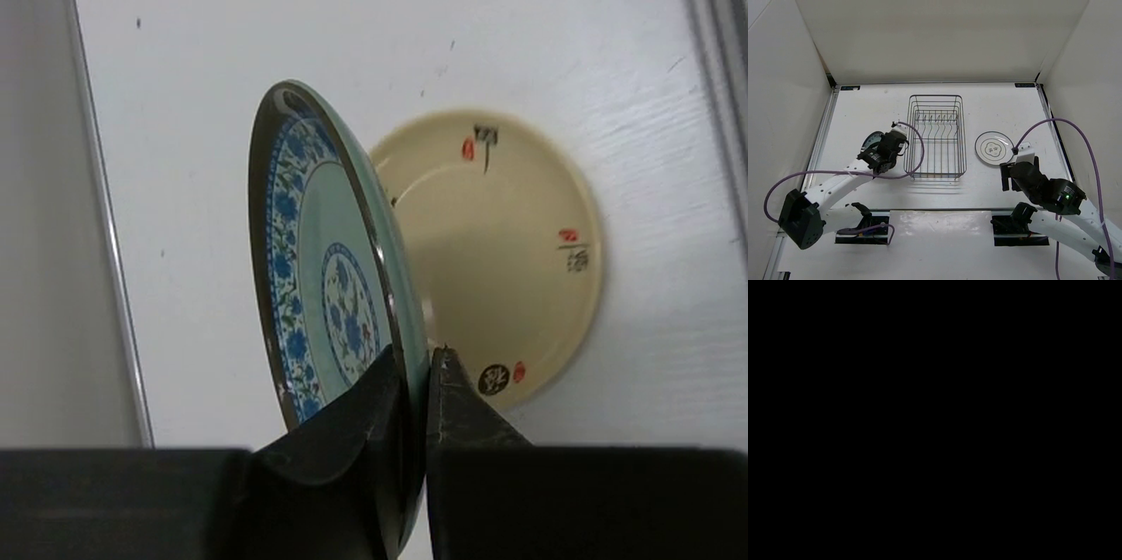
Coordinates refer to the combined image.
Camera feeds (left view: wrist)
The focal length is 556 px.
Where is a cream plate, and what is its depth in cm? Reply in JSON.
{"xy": [495, 259], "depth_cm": 28.0}
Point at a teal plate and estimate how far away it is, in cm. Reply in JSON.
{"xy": [325, 294], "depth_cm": 20.5}
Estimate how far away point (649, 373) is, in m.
0.25
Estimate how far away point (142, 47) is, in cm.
39.8
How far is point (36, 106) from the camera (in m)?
0.47
